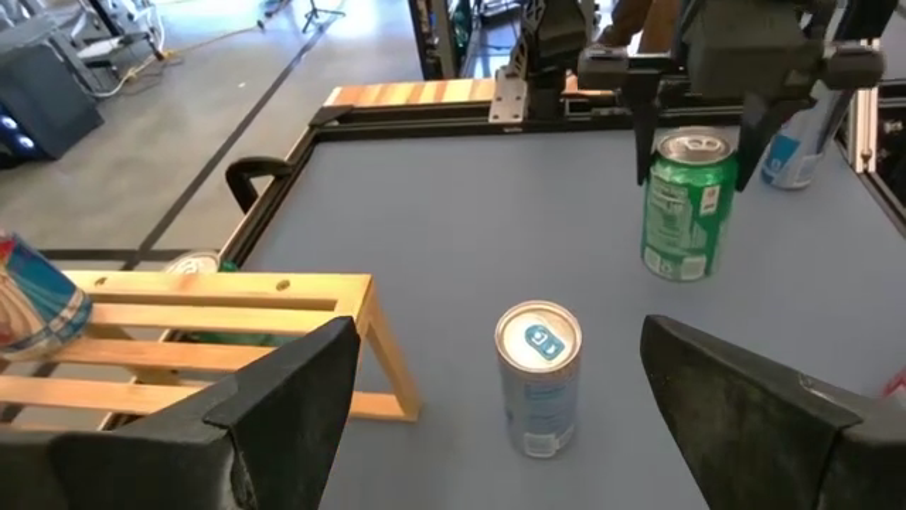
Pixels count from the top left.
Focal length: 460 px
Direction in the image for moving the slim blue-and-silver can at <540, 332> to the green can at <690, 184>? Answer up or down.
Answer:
up
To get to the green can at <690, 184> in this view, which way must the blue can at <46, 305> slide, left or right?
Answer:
right
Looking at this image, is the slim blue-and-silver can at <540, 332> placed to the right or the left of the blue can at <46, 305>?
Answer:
right
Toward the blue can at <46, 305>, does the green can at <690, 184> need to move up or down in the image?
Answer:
down
